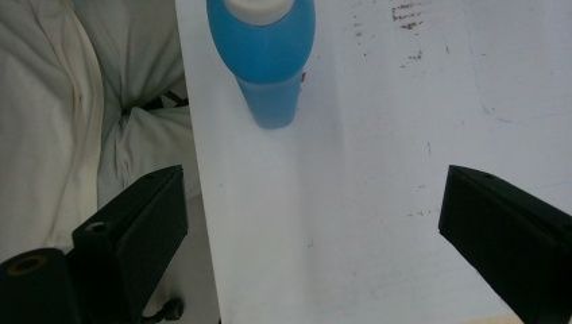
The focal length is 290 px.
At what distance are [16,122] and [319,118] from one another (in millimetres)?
339

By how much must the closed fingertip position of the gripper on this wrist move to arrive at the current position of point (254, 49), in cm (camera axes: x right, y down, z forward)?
(-2.3, -5.8, 2.1)

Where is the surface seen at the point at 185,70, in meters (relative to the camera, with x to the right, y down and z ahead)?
(-0.104, -0.094, 0.304)

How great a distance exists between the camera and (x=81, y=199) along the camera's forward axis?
381 millimetres

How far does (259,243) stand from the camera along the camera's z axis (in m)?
0.298

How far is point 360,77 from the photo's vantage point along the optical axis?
306 millimetres

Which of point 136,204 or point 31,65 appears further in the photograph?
point 31,65

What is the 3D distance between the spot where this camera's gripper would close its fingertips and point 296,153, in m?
0.190

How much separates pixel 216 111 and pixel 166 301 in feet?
2.730

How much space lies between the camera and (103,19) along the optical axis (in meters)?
0.415

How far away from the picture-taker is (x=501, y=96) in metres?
0.308

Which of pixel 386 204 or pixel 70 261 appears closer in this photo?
pixel 70 261

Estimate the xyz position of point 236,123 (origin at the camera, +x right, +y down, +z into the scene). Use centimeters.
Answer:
(-5.0, -3.9, 30.3)

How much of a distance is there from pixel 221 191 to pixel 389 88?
203 millimetres

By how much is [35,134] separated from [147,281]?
380 mm

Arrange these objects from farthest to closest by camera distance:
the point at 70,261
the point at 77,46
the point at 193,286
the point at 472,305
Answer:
the point at 193,286
the point at 77,46
the point at 472,305
the point at 70,261

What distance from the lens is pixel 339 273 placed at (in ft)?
0.976

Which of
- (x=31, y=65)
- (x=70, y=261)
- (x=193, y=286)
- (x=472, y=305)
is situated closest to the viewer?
(x=70, y=261)

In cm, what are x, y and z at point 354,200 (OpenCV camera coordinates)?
(7.0, 4.0, 30.1)

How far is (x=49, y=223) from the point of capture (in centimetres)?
36.9

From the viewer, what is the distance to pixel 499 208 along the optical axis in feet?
0.237

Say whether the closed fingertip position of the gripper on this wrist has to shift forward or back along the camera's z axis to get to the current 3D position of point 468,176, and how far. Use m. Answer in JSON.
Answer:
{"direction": "back", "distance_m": 0.028}

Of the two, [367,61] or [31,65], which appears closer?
[367,61]

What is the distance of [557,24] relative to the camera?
312 mm

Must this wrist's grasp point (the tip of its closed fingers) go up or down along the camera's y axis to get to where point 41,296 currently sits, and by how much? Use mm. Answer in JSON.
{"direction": "down", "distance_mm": 16}

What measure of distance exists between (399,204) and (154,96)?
429mm

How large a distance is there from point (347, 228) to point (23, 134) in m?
0.379
